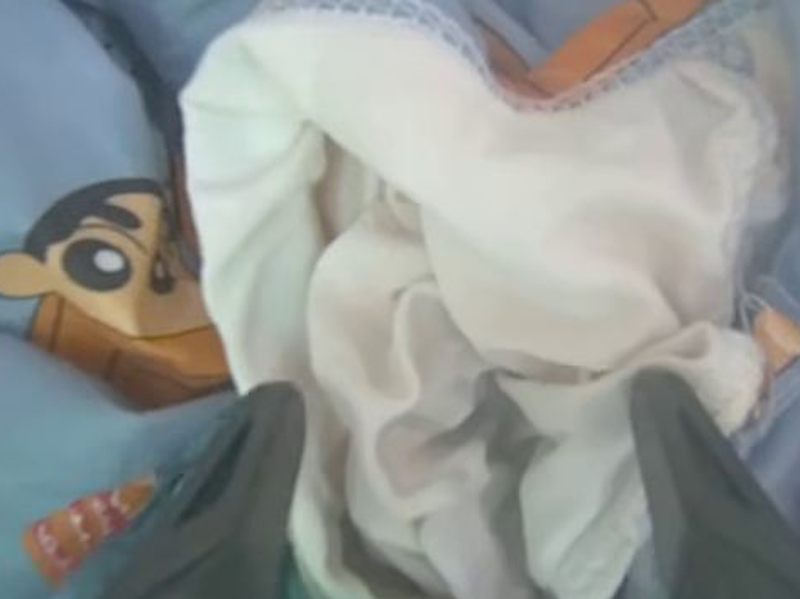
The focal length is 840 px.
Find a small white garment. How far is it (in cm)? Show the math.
Pixel: (472, 251)
Edge pixels: (208, 308), (763, 368)
Size in pixels = sqrt((763 - 208)^2 + (368 - 308)^2) = 558 px
Actual size: about 6.4 cm
Depth = focal length * actual size / size in pixels = 840 * 6.4 / 558 = 9.6 cm
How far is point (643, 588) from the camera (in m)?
0.095
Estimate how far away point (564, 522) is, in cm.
9.4
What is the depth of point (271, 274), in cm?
9.7
